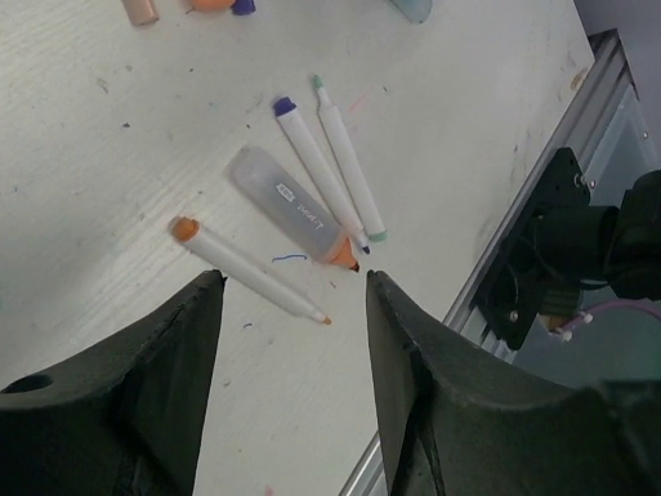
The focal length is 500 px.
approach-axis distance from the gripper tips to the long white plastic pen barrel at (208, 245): 6.6 centimeters.
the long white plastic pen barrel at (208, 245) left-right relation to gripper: Left.
